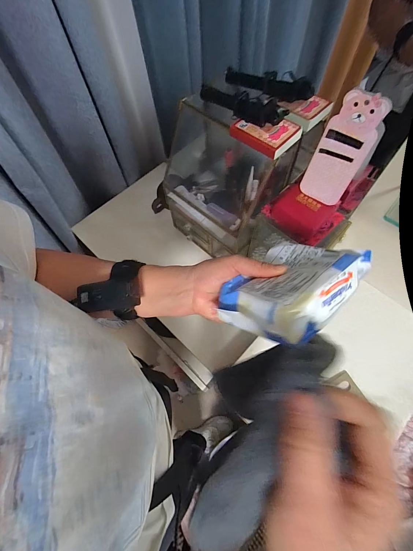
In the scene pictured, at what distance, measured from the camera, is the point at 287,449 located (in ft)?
0.48

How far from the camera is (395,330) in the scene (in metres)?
0.55

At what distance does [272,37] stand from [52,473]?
1497 millimetres

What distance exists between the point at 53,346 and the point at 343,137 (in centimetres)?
46.4

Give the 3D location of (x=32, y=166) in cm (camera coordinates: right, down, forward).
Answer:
(-39.1, -24.3, 57.5)

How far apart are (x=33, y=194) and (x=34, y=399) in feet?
1.93

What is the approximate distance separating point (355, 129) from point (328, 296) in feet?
0.93

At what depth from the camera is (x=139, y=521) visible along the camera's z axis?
0.818 feet

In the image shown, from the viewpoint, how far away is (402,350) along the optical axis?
0.54m

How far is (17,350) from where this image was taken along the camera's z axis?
174mm

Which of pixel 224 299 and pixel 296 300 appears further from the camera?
pixel 224 299

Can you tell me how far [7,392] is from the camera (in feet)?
0.53

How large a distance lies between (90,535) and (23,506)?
51 mm

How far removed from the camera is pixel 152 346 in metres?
1.11

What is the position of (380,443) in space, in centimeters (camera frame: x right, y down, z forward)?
(10.0, 9.6, 14.7)

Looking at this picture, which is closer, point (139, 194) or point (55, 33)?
point (55, 33)

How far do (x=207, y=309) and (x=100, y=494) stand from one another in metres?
0.19

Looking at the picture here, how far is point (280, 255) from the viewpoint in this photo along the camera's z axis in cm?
32.8

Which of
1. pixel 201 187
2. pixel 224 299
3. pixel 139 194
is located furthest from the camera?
pixel 139 194

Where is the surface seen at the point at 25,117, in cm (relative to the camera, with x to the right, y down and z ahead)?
(-38.1, -33.3, 53.9)

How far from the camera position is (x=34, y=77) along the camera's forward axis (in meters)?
0.56

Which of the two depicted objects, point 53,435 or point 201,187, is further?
point 201,187

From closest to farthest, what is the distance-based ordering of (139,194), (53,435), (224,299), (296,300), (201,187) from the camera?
(53,435) < (296,300) < (224,299) < (201,187) < (139,194)
